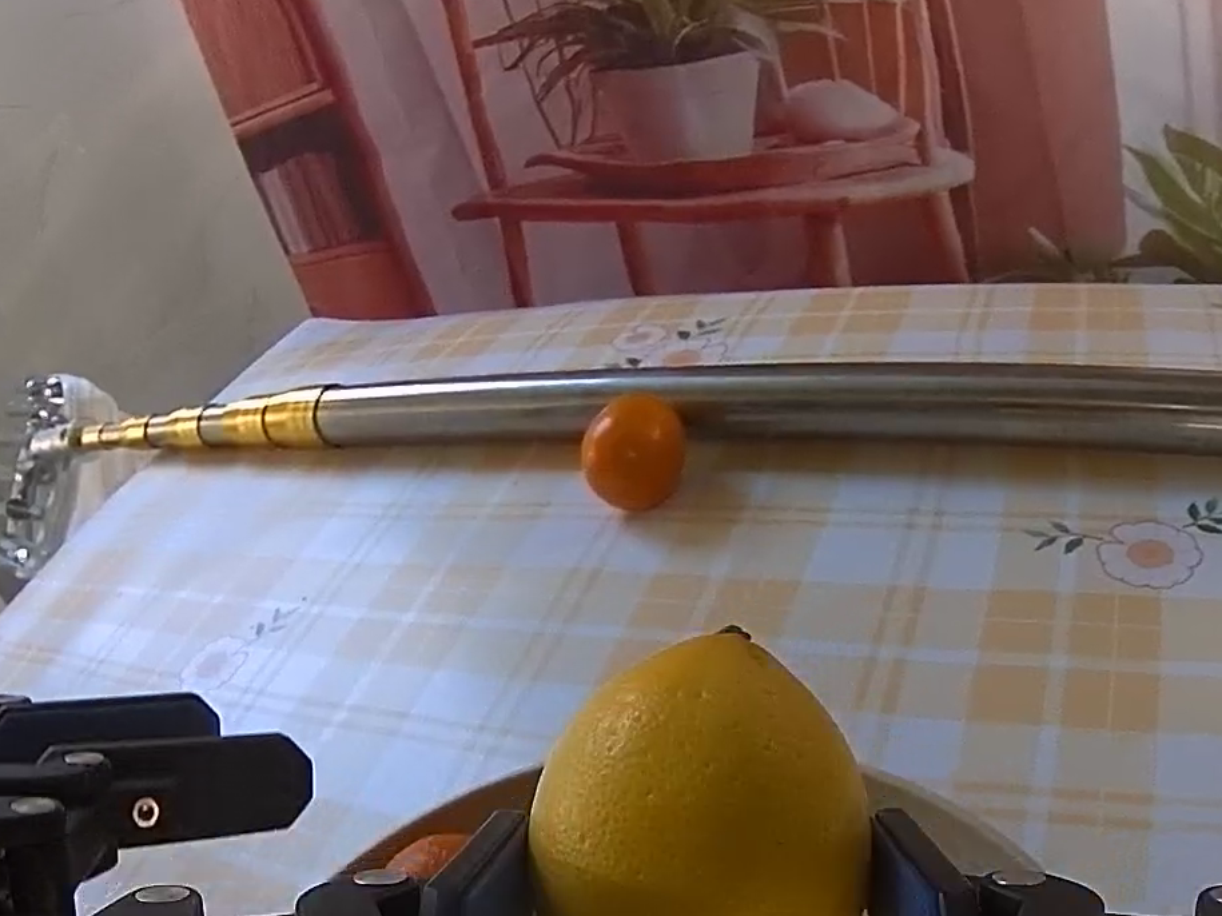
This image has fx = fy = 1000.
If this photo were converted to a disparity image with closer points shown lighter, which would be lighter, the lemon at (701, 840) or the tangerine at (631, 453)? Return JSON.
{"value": "the lemon"}
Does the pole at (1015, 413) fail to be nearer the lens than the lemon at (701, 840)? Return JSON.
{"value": "yes"}
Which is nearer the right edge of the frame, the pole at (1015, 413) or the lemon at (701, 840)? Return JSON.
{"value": "the pole"}
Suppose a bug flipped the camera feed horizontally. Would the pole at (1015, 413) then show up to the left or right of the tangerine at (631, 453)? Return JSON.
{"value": "left"}
